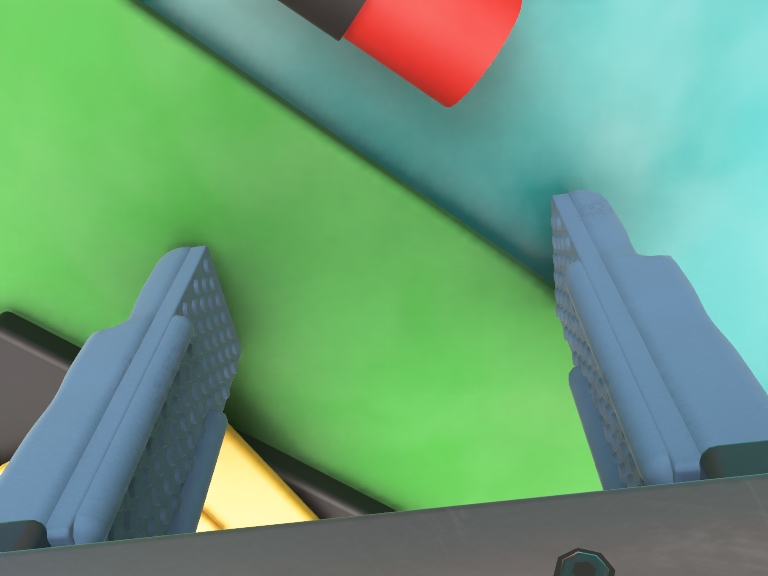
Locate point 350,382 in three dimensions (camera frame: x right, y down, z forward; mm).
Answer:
(-8, 22, 169)

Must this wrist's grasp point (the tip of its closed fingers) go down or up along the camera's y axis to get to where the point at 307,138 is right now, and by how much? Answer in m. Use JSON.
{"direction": "up", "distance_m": 0.027}

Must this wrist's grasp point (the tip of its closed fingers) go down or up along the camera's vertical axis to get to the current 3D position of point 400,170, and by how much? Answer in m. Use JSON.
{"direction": "up", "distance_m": 0.022}

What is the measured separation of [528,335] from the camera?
16.1 centimetres

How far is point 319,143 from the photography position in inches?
5.45

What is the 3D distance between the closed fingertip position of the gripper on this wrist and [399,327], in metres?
0.01

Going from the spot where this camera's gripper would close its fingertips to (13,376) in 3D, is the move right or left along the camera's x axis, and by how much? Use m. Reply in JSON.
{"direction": "left", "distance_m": 0.083}

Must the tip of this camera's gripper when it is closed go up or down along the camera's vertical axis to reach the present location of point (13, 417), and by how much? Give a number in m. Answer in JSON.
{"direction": "down", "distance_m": 0.032}

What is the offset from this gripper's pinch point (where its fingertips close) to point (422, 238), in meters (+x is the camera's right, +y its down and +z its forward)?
(0.008, -0.008, -0.005)

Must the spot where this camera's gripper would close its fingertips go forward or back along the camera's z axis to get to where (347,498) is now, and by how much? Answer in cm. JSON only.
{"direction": "forward", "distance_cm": 2.7}

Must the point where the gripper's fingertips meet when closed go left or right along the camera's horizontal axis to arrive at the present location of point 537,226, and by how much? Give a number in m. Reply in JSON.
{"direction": "right", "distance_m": 0.033}

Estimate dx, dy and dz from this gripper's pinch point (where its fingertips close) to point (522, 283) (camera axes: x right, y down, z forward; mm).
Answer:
(29, 1, 0)

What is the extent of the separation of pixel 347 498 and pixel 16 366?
84 mm

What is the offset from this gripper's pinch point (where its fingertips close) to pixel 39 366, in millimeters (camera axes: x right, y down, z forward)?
(-76, 20, 4)

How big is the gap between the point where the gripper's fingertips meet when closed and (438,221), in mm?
17

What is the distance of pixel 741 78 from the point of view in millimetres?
139

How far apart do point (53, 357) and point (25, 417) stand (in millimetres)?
20

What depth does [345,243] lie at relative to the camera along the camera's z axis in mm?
150

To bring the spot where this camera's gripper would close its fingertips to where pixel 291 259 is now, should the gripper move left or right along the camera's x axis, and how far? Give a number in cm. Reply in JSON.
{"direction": "left", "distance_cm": 2.0}
